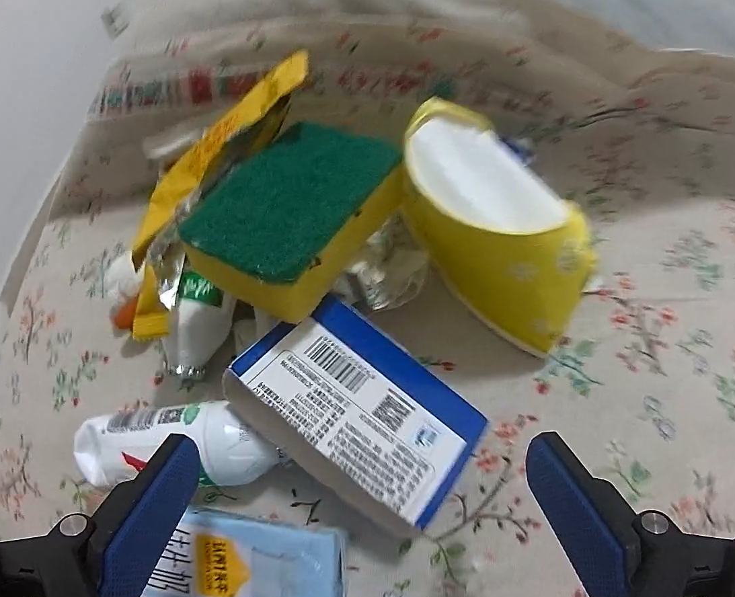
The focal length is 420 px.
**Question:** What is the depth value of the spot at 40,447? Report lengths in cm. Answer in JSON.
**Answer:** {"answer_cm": 19.0}

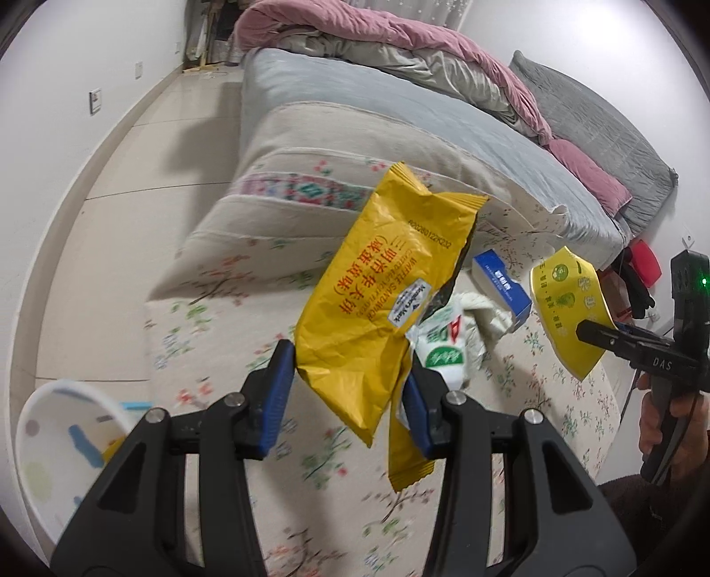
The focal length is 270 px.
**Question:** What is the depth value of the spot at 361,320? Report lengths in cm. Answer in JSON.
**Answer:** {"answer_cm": 10.3}

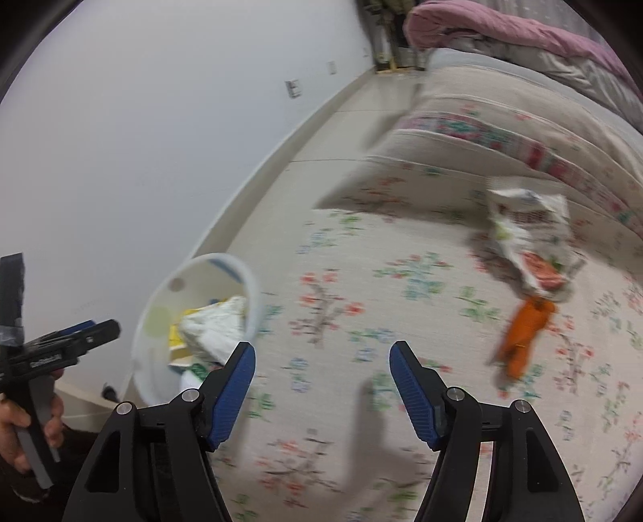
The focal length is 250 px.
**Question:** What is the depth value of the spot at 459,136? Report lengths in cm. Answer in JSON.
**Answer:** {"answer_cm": 13.1}

